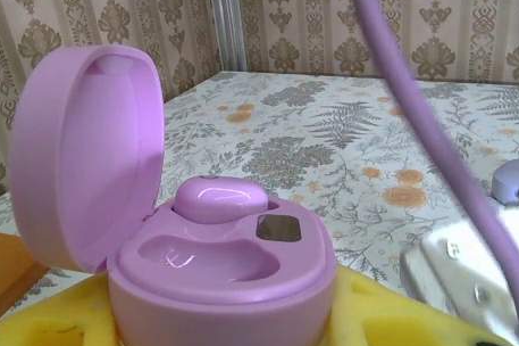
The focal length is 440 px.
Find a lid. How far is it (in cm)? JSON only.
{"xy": [85, 157], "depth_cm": 8.6}
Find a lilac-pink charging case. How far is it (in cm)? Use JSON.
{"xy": [222, 298], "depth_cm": 6.0}
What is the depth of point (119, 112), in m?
0.10
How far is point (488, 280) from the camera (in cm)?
16.4
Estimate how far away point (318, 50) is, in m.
0.86
